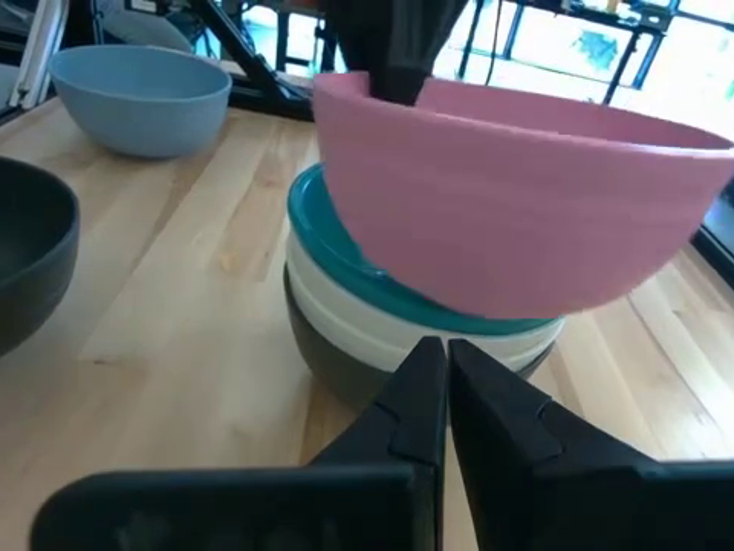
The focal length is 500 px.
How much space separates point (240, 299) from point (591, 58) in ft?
16.68

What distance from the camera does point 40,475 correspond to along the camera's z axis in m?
0.23

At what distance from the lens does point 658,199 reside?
0.12 metres

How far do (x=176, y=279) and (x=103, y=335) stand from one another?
65mm

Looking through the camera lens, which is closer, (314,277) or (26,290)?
(314,277)

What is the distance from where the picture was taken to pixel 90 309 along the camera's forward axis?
31.9 centimetres

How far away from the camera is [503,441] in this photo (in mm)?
69

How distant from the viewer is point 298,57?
3155mm

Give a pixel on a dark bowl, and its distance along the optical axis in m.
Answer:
(323, 365), 0.220 m

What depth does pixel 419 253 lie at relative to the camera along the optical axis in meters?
0.15

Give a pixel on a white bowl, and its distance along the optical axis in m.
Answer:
[358, 325], 0.192 m

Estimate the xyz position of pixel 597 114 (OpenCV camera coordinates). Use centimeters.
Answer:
(11.0, -7.7, 23.0)

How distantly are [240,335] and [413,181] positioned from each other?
21.7 cm

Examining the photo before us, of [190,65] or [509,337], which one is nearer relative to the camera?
[509,337]

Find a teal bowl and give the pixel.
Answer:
[323,230]

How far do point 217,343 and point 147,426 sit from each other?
0.215 ft

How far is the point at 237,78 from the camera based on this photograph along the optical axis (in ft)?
2.07

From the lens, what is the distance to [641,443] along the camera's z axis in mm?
299

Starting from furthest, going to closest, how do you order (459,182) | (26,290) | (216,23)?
(216,23) > (26,290) > (459,182)

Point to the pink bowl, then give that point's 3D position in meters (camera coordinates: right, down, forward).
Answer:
(519, 201), at (0.040, -0.019, 0.127)

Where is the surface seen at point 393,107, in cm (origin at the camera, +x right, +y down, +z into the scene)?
(0.7, -4.3, 12.8)
